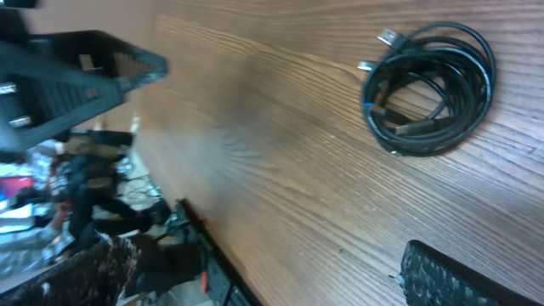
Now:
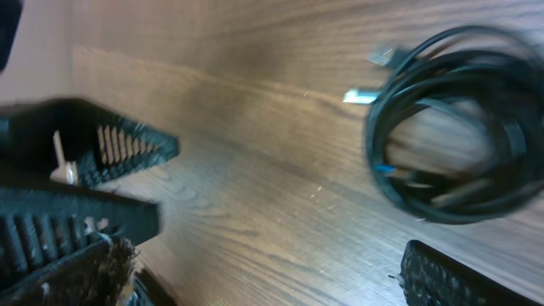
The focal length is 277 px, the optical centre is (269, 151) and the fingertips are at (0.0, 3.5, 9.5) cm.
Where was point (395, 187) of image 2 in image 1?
[373, 118]
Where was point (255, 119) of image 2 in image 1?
[295, 82]
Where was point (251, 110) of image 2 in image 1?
[294, 75]
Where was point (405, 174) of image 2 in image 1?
[380, 110]
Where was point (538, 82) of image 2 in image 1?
[485, 66]
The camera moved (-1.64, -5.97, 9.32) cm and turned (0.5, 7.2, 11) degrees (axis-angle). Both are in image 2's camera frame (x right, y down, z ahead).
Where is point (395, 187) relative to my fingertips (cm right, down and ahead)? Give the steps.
Match in image 1: (373, 118)
Lens distortion: small
Corrected for the turn = (373, 118) rotated by (-0.5, -7.2, -11) degrees = (327, 106)
Shift in y = 106 − 187 = -81 px
Pixels from centre = 106 − 151 = -45 px
Depth = (focal length × move down − pixels from centre × move ahead) ÷ shift = (277 × (-5.97) − (-45) × 9.32) ÷ (-81) = (-1653.69 − (-419.4)) ÷ (-81) = -1234.29 ÷ (-81) = 15.2 cm
Right of the camera = (x − centre x) × depth ÷ focal length = (395 − 269) × 15.2 ÷ 277 = 6.9 cm
Down from the camera = (y − centre y) × depth ÷ focal length = (187 − 151) × 15.2 ÷ 277 = 2.0 cm
Offset = (right, down, depth) − fingertips = (6.9, 2.0, 15.2) − (0.0, 3.5, 9.5) = (6.9, -1.5, 5.7) cm
Would the fingertips close on that exact spot? no
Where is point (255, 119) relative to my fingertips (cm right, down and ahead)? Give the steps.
Match in image 1: (295, 82)
Lens distortion: small
Corrected for the turn = (295, 82) rotated by (-0.5, -7.2, -11) degrees = (247, 84)
Shift in y = 84 − 119 = -35 px
Pixels from centre = 84 − 151 = -67 px
Depth = (focal length × move down − pixels from centre × move ahead) ÷ shift = (277 × (-5.97) − (-67) × 9.32) ÷ (-35) = (-1653.69 − (-624.44)) ÷ (-35) = -1029.25 ÷ (-35) = 29.4 cm
Right of the camera = (x − centre x) × depth ÷ focal length = (255 − 269) × 29.4 ÷ 277 = -1.5 cm
Down from the camera = (y − centre y) × depth ÷ focal length = (119 − 151) × 29.4 ÷ 277 = -3.4 cm
Offset = (right, down, depth) − fingertips = (-1.5, -3.4, 29.4) − (0.0, 3.5, 9.5) = (-1.5, -6.9, 19.9) cm
Would the fingertips close on that exact spot? no
